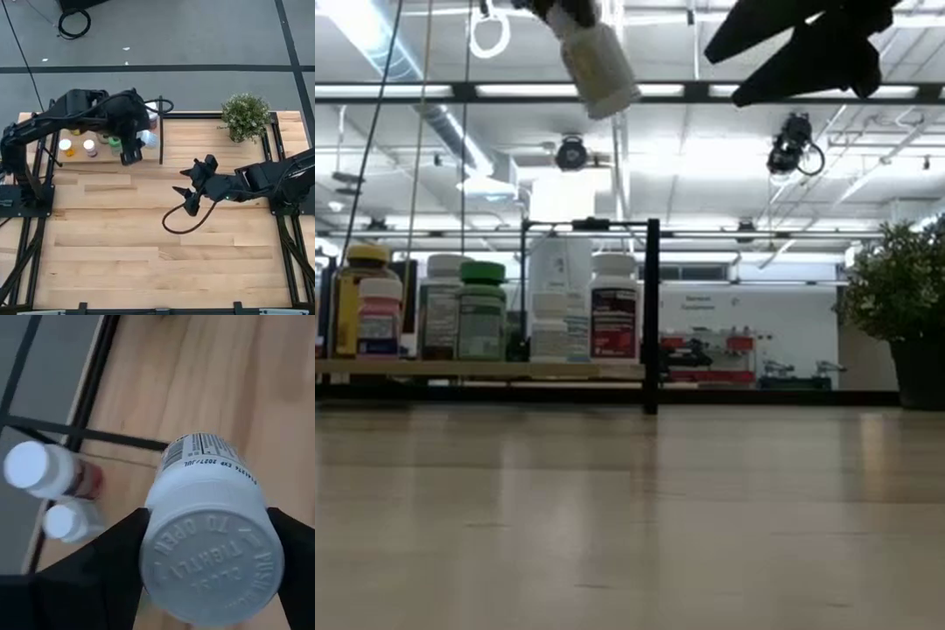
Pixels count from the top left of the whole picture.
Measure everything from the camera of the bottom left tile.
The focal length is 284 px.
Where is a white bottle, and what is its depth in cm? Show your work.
Location: (207, 525)
Edge pixels: (148, 523), (278, 538)
Size in pixels = √((278 − 148)² + (538 − 523)²) = 131 px
Real size ≈ 3.8 cm
Distance from the camera = focal length × real size / size in pixels = 284 × 3.8 / 131 = 8.2 cm
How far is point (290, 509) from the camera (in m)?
0.411
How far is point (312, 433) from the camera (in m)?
0.427
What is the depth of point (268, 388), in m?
0.453
